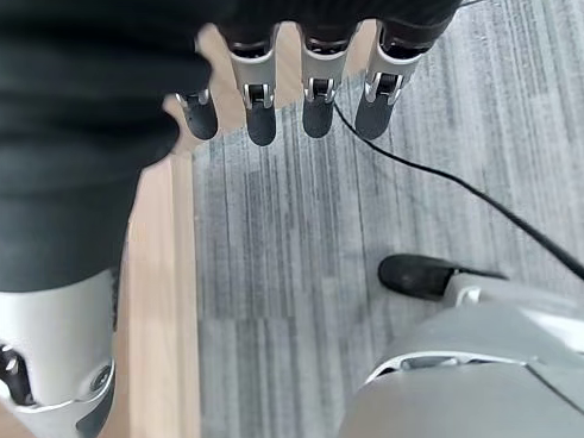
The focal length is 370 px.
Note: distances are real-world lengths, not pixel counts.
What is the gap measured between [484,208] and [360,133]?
1.642 feet

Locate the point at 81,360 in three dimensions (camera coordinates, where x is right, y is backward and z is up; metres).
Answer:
(-0.042, -0.070, -0.028)

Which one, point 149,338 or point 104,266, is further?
point 149,338

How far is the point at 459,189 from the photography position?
2.053 ft

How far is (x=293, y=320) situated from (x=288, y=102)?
388 mm

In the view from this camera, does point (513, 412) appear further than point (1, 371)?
Yes

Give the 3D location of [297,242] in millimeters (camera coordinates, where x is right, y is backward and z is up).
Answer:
(9, -694, -42)

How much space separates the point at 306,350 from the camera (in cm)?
66.6

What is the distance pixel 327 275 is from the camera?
67.1 centimetres

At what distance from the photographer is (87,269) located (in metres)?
0.06

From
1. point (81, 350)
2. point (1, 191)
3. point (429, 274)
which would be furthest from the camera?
point (429, 274)

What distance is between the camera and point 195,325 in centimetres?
72.9

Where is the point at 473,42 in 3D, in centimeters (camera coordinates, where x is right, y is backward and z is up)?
(28.8, -65.2, 28.3)

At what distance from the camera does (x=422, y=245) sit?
632 millimetres

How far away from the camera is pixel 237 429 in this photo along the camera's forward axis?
0.69 meters

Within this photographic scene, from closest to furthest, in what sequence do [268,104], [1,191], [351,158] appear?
[1,191], [268,104], [351,158]

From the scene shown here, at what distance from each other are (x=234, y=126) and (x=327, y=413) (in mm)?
529

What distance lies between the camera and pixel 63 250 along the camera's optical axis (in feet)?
0.18

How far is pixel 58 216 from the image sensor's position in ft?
0.17

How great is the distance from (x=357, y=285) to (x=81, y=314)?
2.017ft

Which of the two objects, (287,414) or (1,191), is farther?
(287,414)

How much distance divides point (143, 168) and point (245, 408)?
28.40 inches

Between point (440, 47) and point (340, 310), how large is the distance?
468 mm
